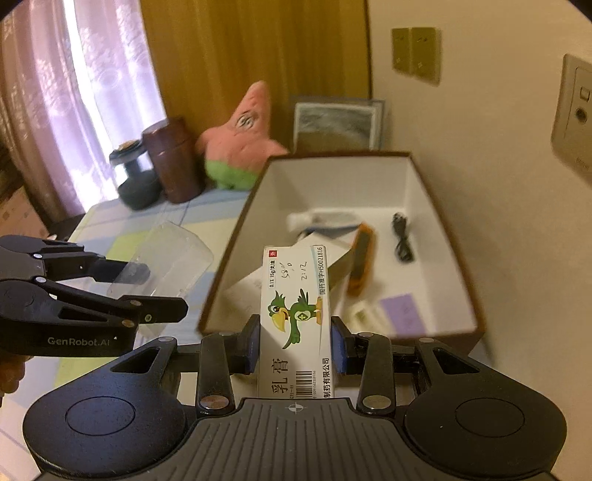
parrot-print ointment carton (x, y):
(296, 315)
the surface at (408, 262) z distance from camera:
40.1 centimeters
closer: the surface at (134, 57) or the surface at (474, 51):
the surface at (474, 51)
